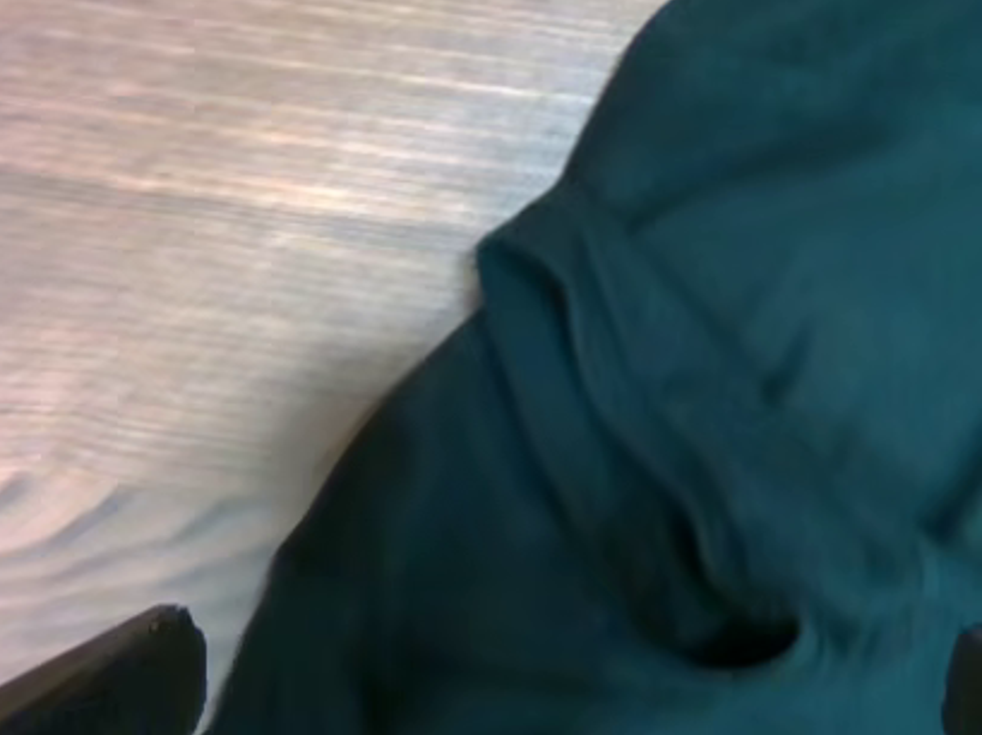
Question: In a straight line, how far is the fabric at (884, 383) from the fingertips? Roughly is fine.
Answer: Roughly 19 cm.

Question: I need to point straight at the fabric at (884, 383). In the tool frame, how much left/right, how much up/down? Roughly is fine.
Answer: Right: 10 cm; down: 4 cm.

